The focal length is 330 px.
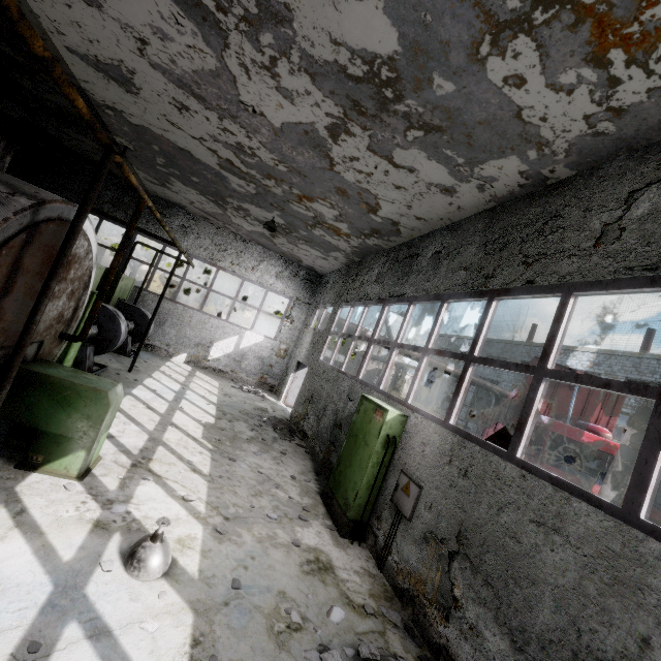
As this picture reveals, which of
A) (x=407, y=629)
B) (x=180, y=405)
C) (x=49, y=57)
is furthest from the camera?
(x=180, y=405)

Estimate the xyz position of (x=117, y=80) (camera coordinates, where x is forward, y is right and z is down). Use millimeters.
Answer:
(7219, -4658, -5470)

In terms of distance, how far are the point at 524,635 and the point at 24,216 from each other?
7.14 m

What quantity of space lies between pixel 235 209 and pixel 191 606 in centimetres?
1216

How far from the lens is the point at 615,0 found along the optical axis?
116 inches

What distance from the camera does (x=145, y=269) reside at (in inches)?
1403

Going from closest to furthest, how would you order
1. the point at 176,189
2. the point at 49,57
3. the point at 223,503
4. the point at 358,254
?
the point at 49,57, the point at 223,503, the point at 358,254, the point at 176,189

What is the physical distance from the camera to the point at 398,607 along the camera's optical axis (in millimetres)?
4785

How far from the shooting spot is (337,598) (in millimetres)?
4496

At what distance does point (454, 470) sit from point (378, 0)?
6.03 m

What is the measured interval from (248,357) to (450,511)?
13.9 meters

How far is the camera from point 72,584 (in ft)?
10.8

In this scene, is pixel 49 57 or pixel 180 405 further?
pixel 180 405

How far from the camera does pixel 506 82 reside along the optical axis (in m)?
4.02

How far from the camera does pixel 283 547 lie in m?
5.12

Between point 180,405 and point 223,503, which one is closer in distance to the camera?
point 223,503

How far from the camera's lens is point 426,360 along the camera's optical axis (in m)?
6.75

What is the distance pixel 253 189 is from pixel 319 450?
8145mm

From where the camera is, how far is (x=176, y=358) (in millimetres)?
16141

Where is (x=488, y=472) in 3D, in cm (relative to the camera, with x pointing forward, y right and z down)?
(440, 210, 189)

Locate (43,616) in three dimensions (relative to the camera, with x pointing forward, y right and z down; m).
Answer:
(2.90, -2.52, 2.51)

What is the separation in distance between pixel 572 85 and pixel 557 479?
445 cm

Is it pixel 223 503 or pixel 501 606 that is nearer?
pixel 501 606
